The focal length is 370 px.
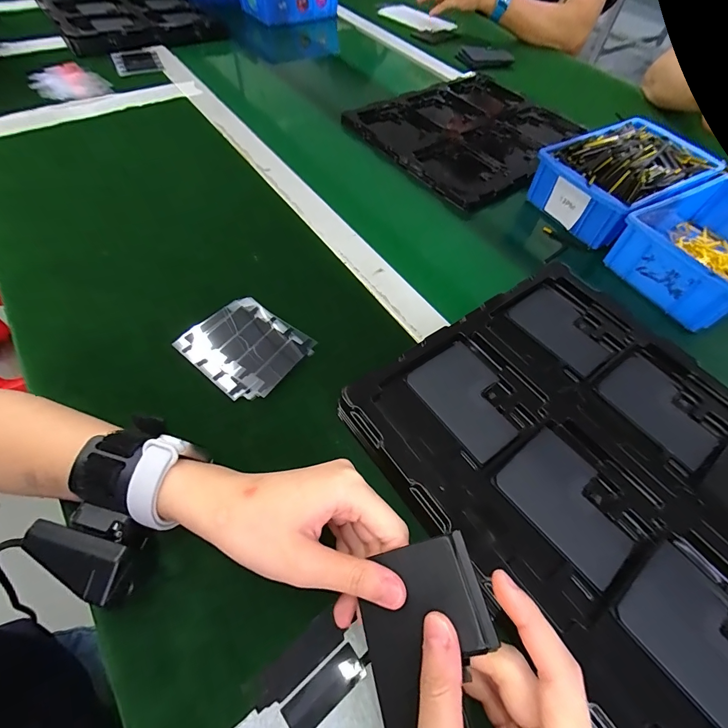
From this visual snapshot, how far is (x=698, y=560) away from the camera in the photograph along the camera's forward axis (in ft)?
0.780

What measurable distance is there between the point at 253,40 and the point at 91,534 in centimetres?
105.9

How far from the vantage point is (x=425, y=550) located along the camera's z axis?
0.187 metres

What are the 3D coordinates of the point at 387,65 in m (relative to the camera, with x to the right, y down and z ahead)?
(0.096, -1.204, 1.486)

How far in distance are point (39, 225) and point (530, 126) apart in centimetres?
73.4

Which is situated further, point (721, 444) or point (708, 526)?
point (721, 444)

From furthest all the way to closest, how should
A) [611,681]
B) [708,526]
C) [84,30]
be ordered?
1. [84,30]
2. [708,526]
3. [611,681]

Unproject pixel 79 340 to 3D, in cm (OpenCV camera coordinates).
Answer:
(-25.6, -2.1, 33.6)

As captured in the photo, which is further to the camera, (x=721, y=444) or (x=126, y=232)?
(x=126, y=232)

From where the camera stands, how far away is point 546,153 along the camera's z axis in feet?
1.502

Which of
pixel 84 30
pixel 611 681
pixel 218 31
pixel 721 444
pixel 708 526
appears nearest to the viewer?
pixel 611 681

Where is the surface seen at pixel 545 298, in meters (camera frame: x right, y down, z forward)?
(0.185, -0.066, 0.371)

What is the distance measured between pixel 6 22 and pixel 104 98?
42.0 centimetres

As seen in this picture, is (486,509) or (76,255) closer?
(486,509)

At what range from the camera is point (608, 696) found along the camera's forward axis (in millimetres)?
196

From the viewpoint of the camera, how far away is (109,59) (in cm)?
68.7

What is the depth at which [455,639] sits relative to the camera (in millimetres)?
161

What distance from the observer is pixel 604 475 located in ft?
0.881

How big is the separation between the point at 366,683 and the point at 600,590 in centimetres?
15.4

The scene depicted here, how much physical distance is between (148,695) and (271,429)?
17.1 centimetres

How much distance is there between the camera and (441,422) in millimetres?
284

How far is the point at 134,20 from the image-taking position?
0.726 metres

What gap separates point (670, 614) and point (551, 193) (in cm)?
45.5
